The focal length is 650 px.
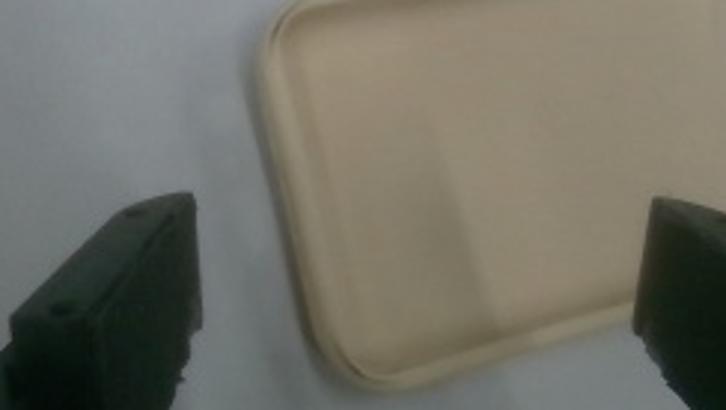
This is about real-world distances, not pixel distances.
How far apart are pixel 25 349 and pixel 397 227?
0.286 feet

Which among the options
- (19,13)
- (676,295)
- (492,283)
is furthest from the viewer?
(492,283)

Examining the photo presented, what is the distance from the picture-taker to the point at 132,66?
0.128 m

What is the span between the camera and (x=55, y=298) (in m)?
0.066

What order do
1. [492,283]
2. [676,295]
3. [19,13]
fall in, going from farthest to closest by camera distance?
1. [492,283]
2. [19,13]
3. [676,295]

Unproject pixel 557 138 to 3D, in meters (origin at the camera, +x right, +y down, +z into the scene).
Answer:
(0.045, -0.015, 0.148)

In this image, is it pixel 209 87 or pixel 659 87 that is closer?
pixel 209 87

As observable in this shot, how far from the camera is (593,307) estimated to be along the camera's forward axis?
5.89 inches

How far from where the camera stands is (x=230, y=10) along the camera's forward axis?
0.435 ft

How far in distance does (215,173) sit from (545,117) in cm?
7.5

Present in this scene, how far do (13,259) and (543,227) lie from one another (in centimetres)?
11.0

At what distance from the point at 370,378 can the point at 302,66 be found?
0.220 ft

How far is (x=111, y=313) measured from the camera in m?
0.066

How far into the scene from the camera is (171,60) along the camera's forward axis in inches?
5.11

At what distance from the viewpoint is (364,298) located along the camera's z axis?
13.7cm

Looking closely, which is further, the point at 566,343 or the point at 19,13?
the point at 566,343

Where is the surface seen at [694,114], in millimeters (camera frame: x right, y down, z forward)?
(80, -22, 156)

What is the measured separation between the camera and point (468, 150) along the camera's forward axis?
14.3 centimetres

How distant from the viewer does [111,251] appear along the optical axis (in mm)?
76

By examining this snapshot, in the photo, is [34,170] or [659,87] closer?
[34,170]

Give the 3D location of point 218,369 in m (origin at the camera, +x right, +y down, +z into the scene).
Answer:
(-0.029, 0.033, 0.130)

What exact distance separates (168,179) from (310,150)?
0.097ft
